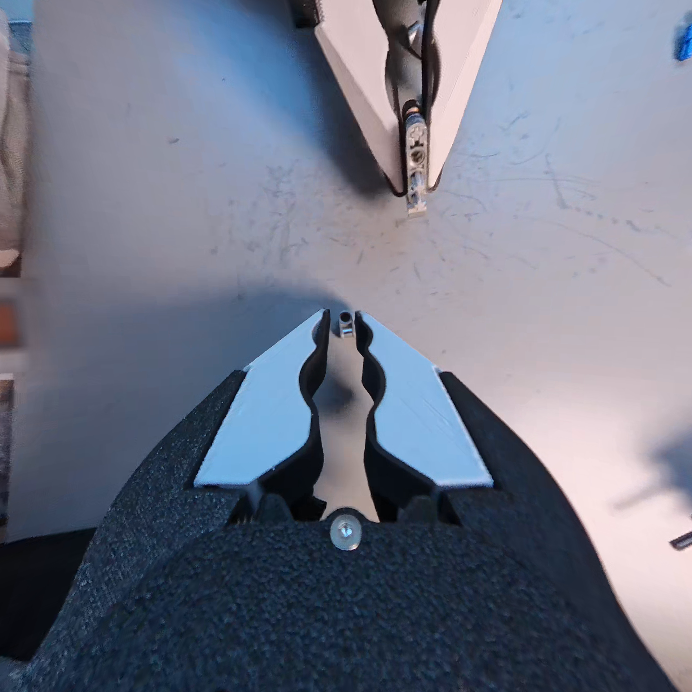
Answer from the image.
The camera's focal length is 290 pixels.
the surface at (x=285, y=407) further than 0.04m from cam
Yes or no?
Yes
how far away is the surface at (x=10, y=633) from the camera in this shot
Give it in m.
Close to 0.144m.
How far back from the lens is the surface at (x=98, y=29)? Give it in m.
Its depth is about 0.171m.
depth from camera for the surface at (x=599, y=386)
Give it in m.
Roughly 0.154m.
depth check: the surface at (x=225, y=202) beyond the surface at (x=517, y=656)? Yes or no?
Yes
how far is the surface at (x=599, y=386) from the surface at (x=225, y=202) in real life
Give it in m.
approx 0.229m
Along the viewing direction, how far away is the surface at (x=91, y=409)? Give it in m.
The depth is 0.168m.
